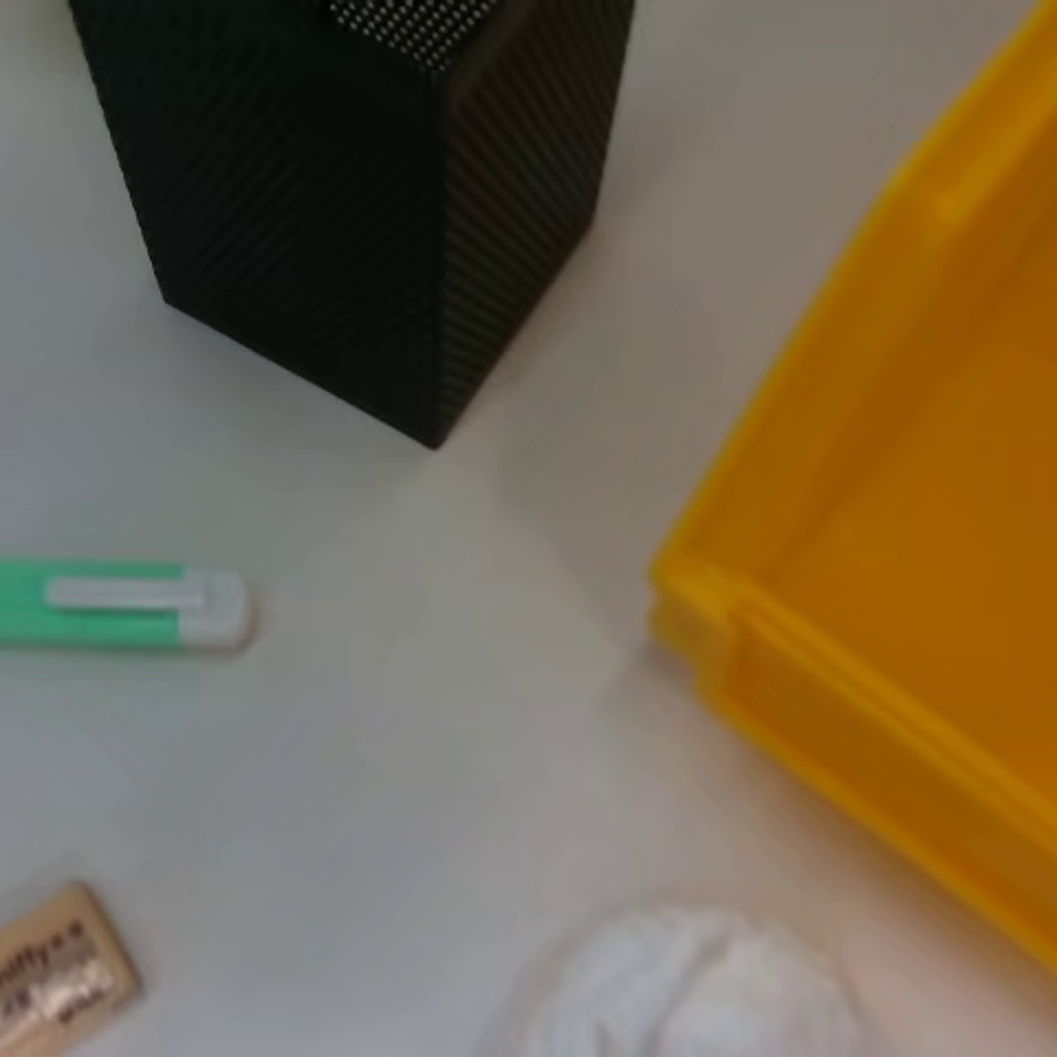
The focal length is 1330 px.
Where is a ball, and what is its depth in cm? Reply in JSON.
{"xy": [688, 992], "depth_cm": 22.9}
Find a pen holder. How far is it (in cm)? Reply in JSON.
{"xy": [377, 201], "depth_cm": 21.6}
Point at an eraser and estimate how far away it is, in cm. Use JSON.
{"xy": [29, 970], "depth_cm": 22.5}
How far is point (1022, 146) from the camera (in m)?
0.17
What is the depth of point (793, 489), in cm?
20.1
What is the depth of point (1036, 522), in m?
0.28
